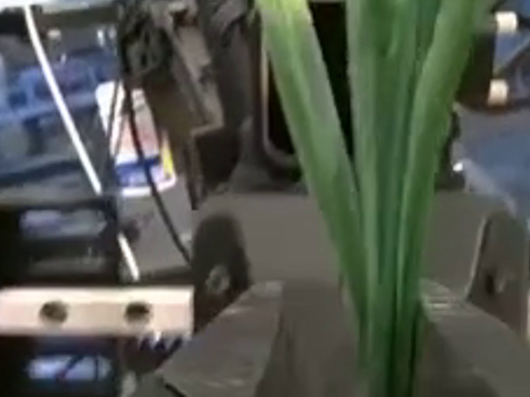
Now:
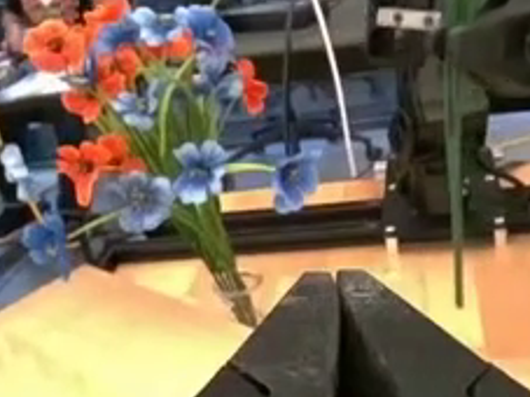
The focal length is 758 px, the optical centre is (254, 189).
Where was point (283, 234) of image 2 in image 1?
out of view
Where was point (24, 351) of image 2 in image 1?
out of view
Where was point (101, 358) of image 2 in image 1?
out of view
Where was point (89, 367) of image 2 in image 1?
out of view
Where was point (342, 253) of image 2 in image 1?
out of view
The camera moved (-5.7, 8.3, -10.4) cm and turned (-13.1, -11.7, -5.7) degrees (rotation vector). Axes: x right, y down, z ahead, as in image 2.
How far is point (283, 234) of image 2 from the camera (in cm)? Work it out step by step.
In image 1: out of view, so can't triangulate
Estimated depth ≈ 83.4 cm
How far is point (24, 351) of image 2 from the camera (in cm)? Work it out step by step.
In image 1: out of view, so can't triangulate
Estimated depth ≈ 43.2 cm
